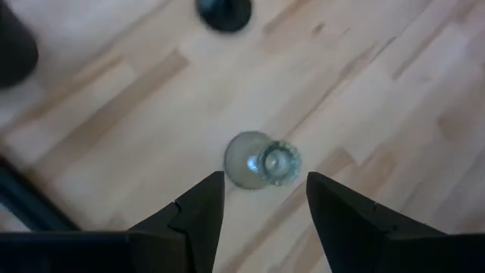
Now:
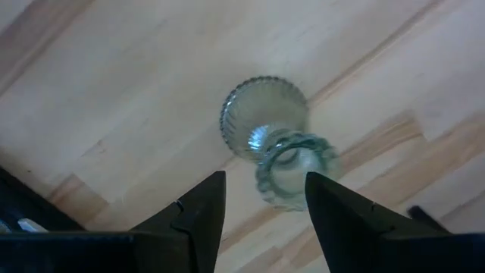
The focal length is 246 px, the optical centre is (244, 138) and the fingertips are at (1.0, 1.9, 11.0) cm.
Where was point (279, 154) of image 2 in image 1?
[265, 157]
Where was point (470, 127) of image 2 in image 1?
[381, 153]
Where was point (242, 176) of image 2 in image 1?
[242, 200]
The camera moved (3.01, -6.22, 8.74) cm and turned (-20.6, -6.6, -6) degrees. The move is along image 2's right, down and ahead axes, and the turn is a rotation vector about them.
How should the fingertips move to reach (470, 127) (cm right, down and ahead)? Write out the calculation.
In image 1: (381, 153)
Lens distortion: small
Without the rotation = (381, 153) rotated by (20.6, 6.6, 6) degrees = (429, 78)
Shift in y = 78 - 127 = -49 px
Pixels from centre = 78 - 138 = -60 px
Depth = (focal length · move down - pixels from centre · move ahead) / shift = (246 · (-6.22) - (-60) · 8.74) / (-49) = (-1530.12 - (-524.4)) / (-49) = -1005.72 / (-49) = 20.5 cm
Right of the camera ≈ 19.0 cm
Down from the camera ≈ -0.9 cm
From the fingertips = (right, down, depth) - fingertips = (19.0, -0.9, 20.5) - (1.0, 1.9, 11.0) = (18.0, -2.8, 9.5) cm
Between the fingers? no
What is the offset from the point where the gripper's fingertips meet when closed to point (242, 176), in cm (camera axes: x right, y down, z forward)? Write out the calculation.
In image 1: (242, 200)
Lens distortion: small
Without the rotation = (242, 200) rotated by (20.6, 6.6, 6) degrees = (269, 111)
Shift in y = 111 - 176 = -65 px
Pixels from centre = 111 - 138 = -27 px
Depth = (focal length · move down - pixels from centre · move ahead) / shift = (246 · (-6.22) - (-27) · 8.74) / (-65) = (-1530.12 - (-235.98)) / (-65) = -1294.14 / (-65) = 19.9 cm
Right of the camera = (x - centre x) · depth / focal length = (242 - 244) · 19.9 / 246 = -0.2 cm
Down from the camera = (y - centre y) · depth / focal length = (176 - 138) · 19.9 / 246 = 3.1 cm
From the fingertips = (right, down, depth) - fingertips = (-0.2, 3.1, 19.9) - (1.0, 1.9, 11.0) = (-1.2, 1.2, 8.9) cm
Between the fingers? no
